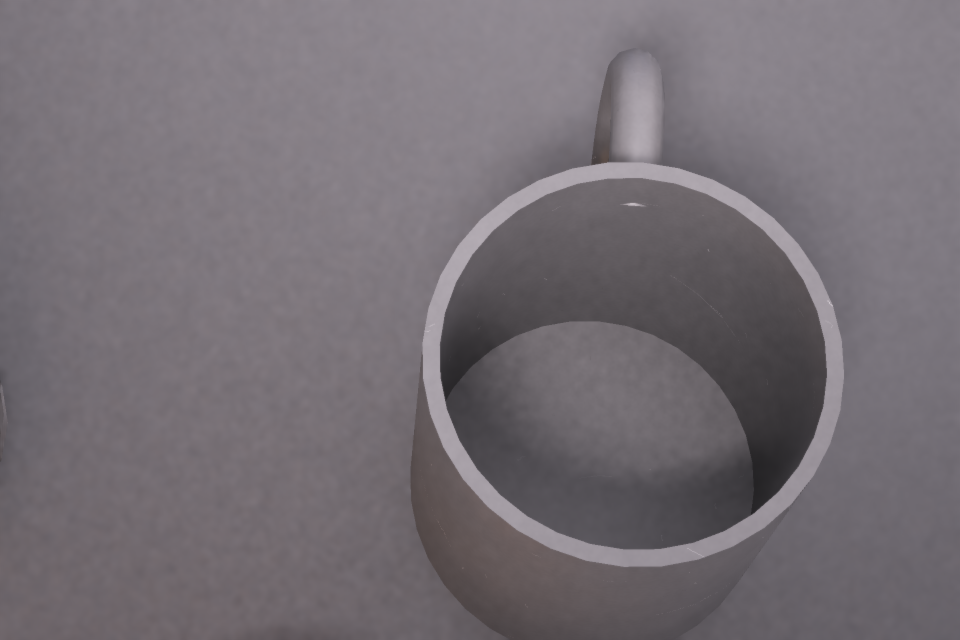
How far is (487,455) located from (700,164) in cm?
8.2

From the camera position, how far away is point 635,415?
1.716ft

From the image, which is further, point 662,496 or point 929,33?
point 929,33

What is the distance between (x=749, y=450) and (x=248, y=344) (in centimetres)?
10.7

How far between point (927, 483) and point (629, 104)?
4.56 inches

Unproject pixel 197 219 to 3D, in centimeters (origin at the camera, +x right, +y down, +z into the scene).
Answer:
(-6.0, -2.1, 53.6)

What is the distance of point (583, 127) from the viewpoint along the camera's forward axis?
547mm

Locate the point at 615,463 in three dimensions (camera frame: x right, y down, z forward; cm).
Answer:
(2.8, 3.0, 52.0)

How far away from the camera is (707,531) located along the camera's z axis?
51.6cm

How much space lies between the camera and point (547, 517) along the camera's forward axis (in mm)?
516

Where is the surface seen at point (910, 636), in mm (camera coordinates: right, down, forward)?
(88, 65, 516)

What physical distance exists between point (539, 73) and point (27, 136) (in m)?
0.11

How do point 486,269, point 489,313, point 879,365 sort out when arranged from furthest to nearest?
point 879,365 → point 489,313 → point 486,269

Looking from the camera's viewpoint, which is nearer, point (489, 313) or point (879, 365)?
point (489, 313)

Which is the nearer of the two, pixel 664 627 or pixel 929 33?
pixel 664 627

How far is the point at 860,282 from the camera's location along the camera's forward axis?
0.54 metres

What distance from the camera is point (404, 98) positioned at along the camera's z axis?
54.7cm

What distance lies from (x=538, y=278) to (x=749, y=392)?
0.05 m

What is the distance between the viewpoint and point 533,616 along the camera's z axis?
482mm

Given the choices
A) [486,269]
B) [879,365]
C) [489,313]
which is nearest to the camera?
[486,269]

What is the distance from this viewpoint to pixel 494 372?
52.5cm

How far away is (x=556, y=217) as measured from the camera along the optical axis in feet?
1.52

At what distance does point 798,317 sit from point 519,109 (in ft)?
0.37
